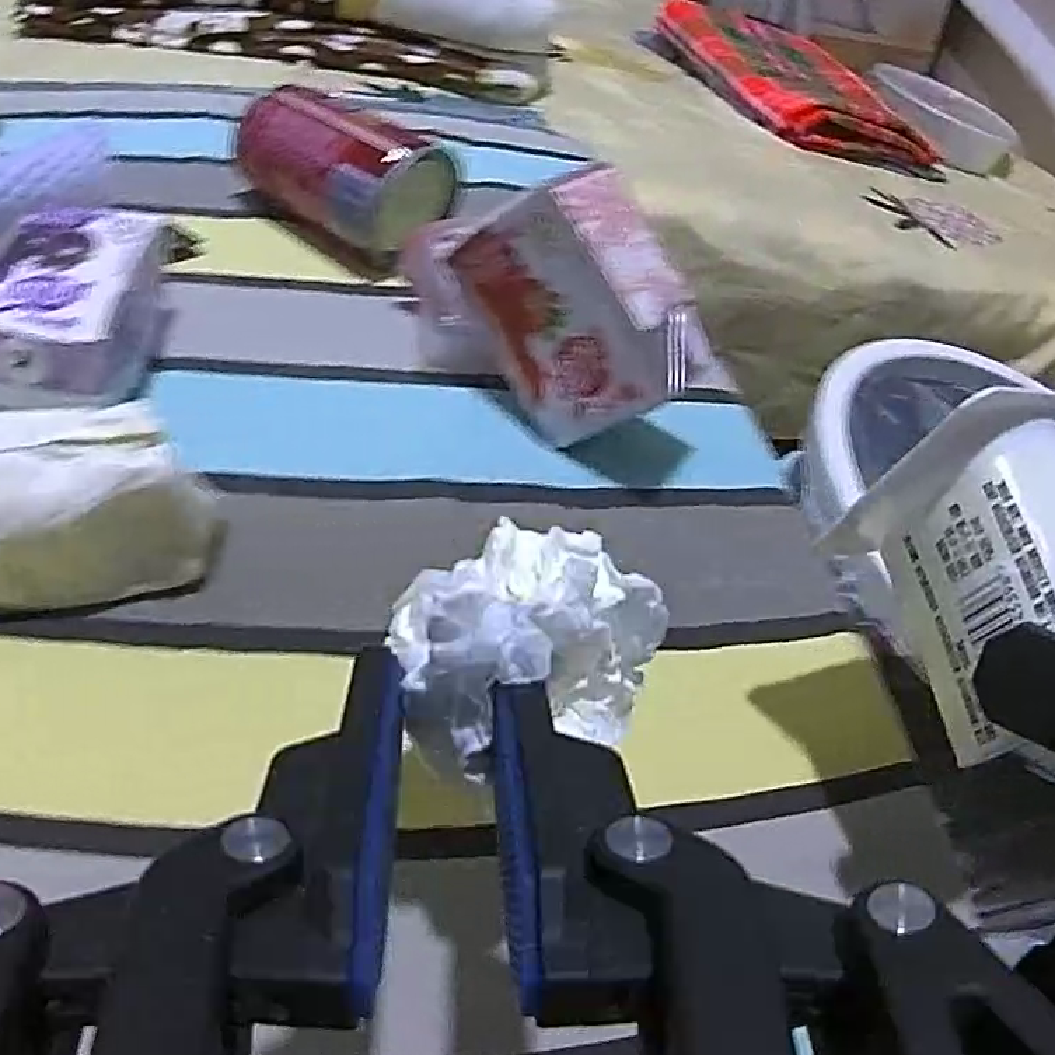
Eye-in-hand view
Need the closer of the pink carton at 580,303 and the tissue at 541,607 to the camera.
The tissue.
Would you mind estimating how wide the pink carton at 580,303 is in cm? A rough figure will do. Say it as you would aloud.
Six centimetres.
